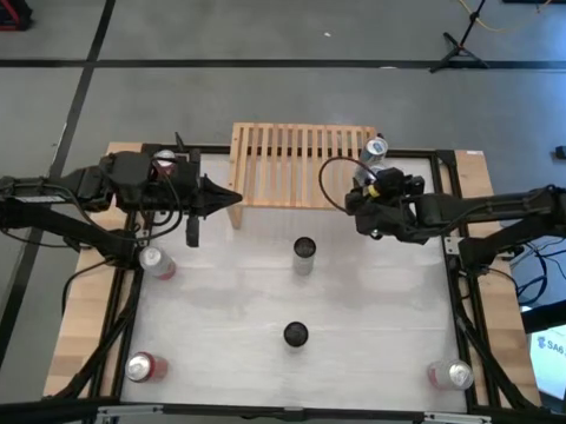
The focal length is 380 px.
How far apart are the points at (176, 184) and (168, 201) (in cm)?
6.1
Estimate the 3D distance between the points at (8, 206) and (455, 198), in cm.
81.6
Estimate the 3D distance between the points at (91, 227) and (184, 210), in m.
0.344
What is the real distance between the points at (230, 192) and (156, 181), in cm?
12.9
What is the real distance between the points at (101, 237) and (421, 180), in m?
0.745
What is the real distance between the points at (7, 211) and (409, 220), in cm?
75.0
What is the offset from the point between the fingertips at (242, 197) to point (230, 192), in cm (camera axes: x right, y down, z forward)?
-2.0, -0.8, -1.0
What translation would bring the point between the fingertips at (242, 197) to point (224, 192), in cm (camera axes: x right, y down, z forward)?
-3.0, -0.8, -1.5
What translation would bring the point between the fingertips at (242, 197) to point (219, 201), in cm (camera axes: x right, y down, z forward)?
-3.7, 0.9, -2.5
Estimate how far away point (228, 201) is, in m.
0.683
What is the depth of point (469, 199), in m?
0.686
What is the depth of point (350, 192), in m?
0.815
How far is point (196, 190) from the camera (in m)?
0.681
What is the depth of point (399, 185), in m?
0.774
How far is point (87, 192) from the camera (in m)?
0.612
